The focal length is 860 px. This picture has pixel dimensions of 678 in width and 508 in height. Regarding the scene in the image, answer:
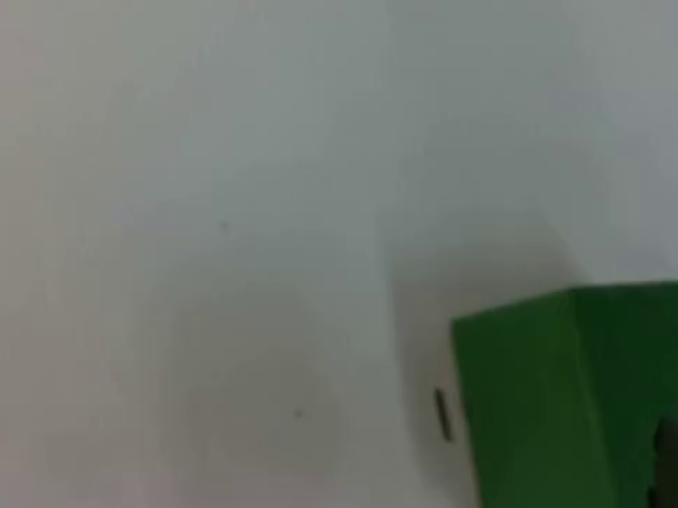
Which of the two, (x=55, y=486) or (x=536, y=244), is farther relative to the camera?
(x=536, y=244)

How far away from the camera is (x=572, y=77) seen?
0.825ft

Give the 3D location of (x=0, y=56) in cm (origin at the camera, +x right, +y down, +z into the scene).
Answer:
(-7.4, -4.4, 19.4)

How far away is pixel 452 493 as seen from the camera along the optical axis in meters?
0.206

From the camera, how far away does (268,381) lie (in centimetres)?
19.7

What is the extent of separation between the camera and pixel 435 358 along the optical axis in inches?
8.39

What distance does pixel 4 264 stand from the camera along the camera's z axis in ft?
0.603

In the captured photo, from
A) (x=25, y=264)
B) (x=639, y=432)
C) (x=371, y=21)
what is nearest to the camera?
(x=639, y=432)

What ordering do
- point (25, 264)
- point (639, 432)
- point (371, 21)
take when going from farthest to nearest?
1. point (371, 21)
2. point (25, 264)
3. point (639, 432)

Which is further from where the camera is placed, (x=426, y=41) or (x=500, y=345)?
(x=426, y=41)

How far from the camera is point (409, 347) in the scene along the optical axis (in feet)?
0.694

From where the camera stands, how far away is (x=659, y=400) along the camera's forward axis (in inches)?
6.43

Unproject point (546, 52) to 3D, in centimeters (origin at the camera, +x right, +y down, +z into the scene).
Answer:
(6.1, -5.9, 25.0)

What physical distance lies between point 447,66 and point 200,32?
0.068 meters

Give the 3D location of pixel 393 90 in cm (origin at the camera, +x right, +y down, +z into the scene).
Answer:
(1.5, -4.4, 22.9)

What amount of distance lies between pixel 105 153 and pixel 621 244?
0.465 feet

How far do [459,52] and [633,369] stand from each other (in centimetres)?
11.1

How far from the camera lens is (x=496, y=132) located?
0.777ft

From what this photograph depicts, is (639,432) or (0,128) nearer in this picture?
(639,432)

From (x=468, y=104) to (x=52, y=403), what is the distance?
13.1 centimetres

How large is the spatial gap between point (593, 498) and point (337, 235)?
0.087 metres

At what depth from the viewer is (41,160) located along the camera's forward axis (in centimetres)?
19.2
